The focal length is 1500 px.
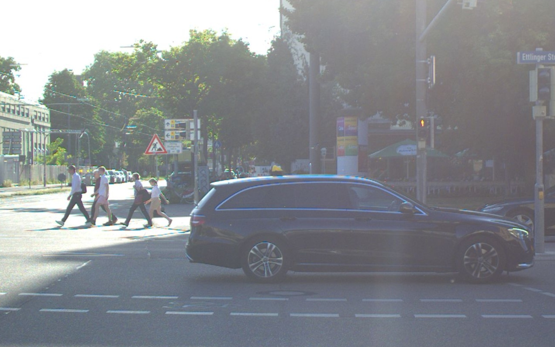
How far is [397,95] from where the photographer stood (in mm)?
45664

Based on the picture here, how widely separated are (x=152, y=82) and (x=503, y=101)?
3427 cm

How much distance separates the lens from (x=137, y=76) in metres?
79.1

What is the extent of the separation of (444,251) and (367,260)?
3.45 ft

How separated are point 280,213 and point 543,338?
21.4ft

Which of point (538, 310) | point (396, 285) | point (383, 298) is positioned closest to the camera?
point (538, 310)

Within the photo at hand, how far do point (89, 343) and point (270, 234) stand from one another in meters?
7.09

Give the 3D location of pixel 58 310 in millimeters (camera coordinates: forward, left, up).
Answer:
(16443, 2406, -1493)

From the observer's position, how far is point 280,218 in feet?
66.9

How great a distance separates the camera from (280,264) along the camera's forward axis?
20.3 m

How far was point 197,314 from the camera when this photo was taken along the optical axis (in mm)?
16401

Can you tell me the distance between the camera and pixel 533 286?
1997 cm

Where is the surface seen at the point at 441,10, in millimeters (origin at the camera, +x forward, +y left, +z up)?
(44183, -4834, 4770)

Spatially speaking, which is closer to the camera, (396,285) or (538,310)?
(538,310)

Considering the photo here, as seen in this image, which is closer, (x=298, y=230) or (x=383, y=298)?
(x=383, y=298)

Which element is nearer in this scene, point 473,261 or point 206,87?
point 473,261

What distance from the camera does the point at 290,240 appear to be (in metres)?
20.4

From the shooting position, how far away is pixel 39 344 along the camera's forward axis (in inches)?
529

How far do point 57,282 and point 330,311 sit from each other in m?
4.86

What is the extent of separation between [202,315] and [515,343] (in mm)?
3818

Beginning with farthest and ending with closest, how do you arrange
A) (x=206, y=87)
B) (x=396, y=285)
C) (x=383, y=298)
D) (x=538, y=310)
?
(x=206, y=87) → (x=396, y=285) → (x=383, y=298) → (x=538, y=310)

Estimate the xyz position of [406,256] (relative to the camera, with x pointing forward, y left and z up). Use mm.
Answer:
(20322, -1757, -1124)

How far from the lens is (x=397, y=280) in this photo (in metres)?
21.0
